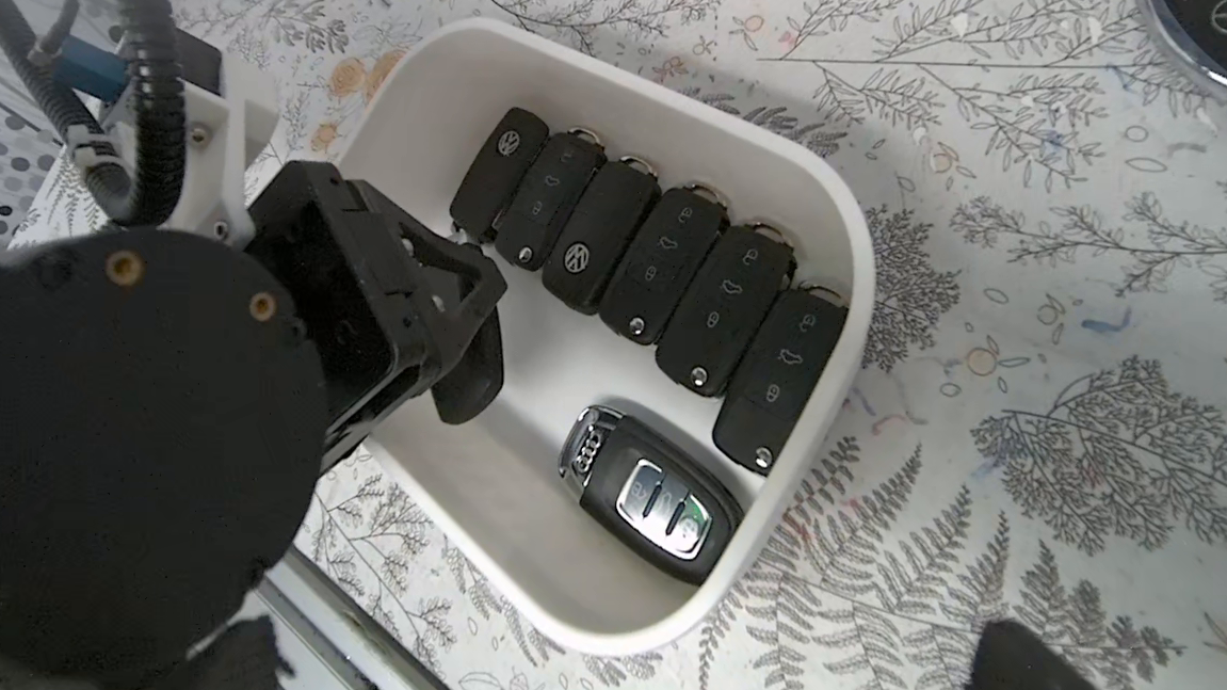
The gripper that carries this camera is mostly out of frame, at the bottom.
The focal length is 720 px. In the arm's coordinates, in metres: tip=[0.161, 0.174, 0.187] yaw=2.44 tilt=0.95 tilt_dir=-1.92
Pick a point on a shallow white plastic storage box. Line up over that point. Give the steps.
Shallow white plastic storage box: at (513, 499)
Where the gripper would land: (857, 615)
Error right in the image ≈ -0.123 m
Error up in the image ≈ 0.037 m
Image right, in the arm's axes = (cos(yaw), sin(yaw)) = (cos(2.44), sin(2.44)) = (-0.764, 0.645)
Image up, in the arm's axes = (-sin(yaw), cos(yaw)) = (-0.645, -0.764)
Move = error right · image right + error up · image up = -0.123 · (-0.764, 0.645) + 0.037 · (-0.645, -0.764) = (0.070, -0.108) m
Target = tip + move = (0.161, 0.174) + (0.070, -0.108) = (0.231, 0.066) m
Length of the move = √(0.070² + (-0.108)²) = 0.129 m
Lined up already (within 0.02 m)? 0.129 ≥ 0.02, so no
